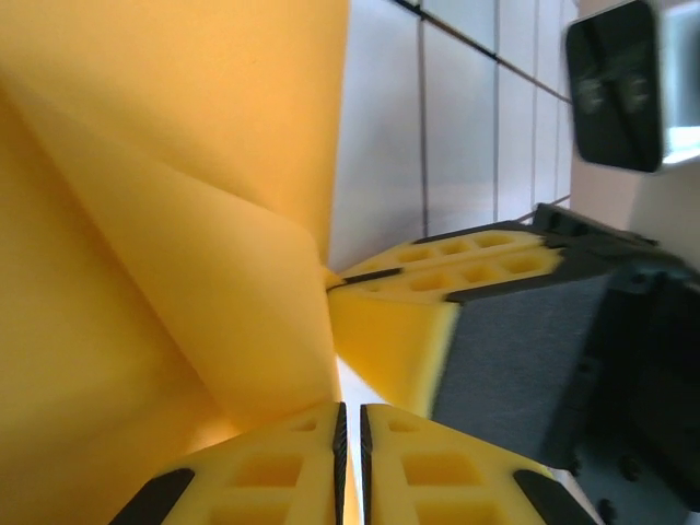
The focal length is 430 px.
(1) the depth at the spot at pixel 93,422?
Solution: roughly 3.0 inches
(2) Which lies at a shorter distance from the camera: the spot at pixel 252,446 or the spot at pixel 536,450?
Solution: the spot at pixel 252,446
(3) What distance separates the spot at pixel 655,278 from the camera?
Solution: roughly 4.0 inches
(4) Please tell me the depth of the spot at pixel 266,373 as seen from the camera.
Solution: roughly 3.5 inches
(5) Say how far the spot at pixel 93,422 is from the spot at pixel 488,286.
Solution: roughly 3.4 inches
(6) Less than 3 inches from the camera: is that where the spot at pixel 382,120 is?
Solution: no
